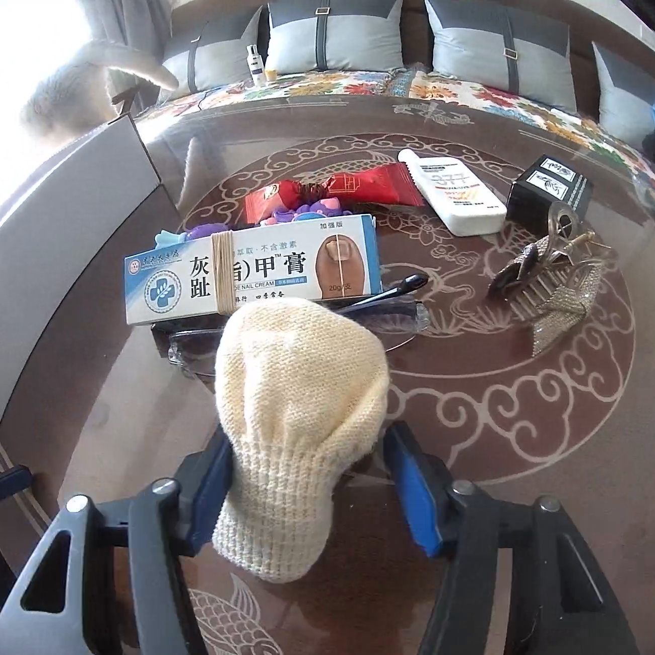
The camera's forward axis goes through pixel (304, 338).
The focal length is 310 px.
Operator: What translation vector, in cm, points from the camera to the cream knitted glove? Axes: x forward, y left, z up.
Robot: (9.1, 0.3, -1.7)
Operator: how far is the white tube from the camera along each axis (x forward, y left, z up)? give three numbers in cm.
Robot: (17.9, -10.1, 10.2)
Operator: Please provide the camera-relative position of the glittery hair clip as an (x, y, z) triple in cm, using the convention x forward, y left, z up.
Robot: (12.4, -12.7, 3.0)
